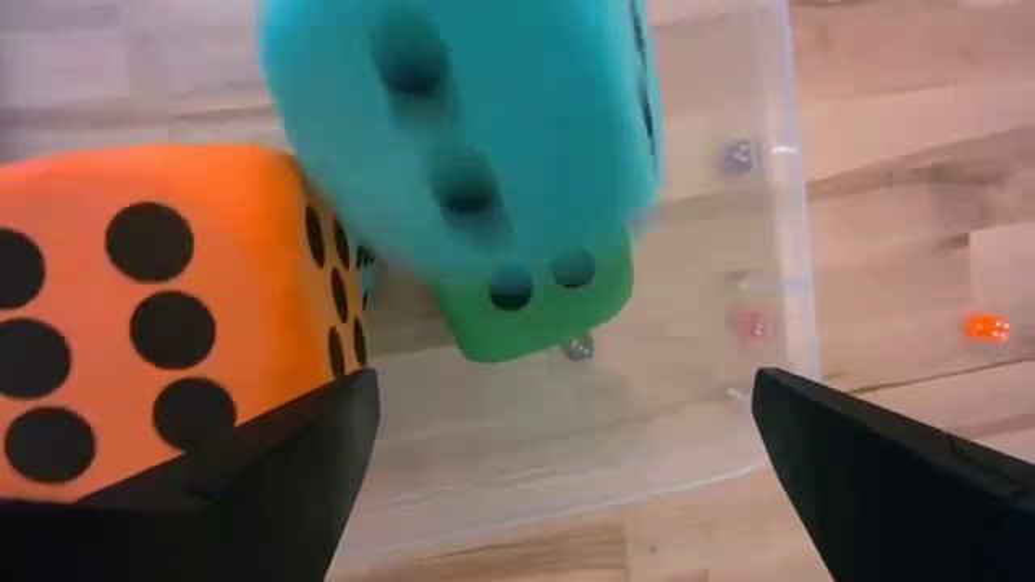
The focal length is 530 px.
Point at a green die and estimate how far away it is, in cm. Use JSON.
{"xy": [526, 299], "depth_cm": 20.3}
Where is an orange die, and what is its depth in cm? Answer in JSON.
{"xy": [146, 324], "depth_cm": 10.9}
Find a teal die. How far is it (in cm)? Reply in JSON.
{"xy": [469, 131], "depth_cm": 10.2}
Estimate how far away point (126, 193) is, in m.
0.106
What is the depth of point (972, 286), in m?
0.321
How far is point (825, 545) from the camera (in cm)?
8.6
